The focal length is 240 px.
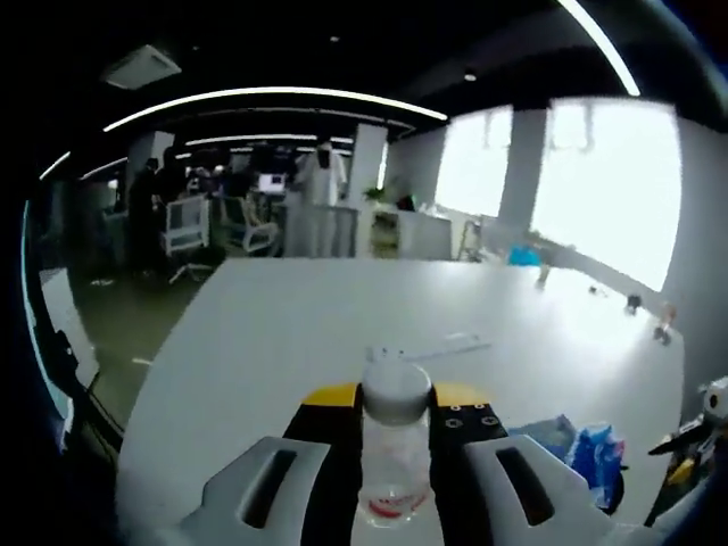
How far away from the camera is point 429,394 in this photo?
0.328 feet

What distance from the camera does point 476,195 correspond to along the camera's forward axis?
3.444m

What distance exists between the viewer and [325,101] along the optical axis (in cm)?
374.3

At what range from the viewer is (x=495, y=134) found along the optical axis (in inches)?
113.50

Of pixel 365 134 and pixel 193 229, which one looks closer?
pixel 193 229

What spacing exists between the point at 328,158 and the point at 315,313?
6.987 feet

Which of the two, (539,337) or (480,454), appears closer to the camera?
(480,454)

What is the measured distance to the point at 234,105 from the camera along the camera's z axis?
9.878 feet

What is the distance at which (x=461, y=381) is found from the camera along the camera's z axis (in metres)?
0.399

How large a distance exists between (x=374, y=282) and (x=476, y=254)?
3.908 feet

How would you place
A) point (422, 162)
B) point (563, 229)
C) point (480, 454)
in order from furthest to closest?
point (422, 162), point (563, 229), point (480, 454)

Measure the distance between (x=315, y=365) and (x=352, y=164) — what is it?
5.443 metres

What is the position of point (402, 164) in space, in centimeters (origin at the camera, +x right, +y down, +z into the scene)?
(37.7, -283.1, 549.4)

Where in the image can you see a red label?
(396, 507)

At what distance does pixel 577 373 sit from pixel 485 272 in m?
0.687

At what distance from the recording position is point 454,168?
12.759 ft

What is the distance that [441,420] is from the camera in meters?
0.074

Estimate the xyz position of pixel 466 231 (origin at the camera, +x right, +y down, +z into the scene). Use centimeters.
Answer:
(111.8, -66.6, 320.8)
